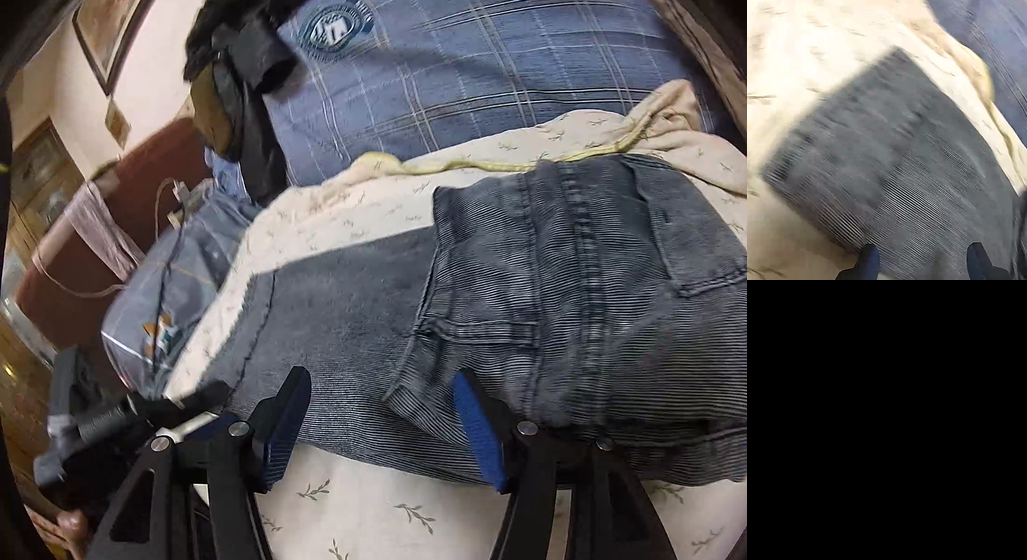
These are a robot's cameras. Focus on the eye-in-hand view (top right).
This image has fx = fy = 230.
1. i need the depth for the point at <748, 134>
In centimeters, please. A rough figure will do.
Somewhere near 13 centimeters.
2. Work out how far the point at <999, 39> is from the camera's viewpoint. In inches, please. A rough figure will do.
It's 18 inches away.
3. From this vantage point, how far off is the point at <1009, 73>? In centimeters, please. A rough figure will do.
Close to 47 centimeters.
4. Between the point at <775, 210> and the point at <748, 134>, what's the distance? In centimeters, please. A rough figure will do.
My estimate is 5 centimeters.
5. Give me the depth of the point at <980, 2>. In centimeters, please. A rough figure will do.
I'd say 44 centimeters.
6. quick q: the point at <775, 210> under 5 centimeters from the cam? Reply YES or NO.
NO
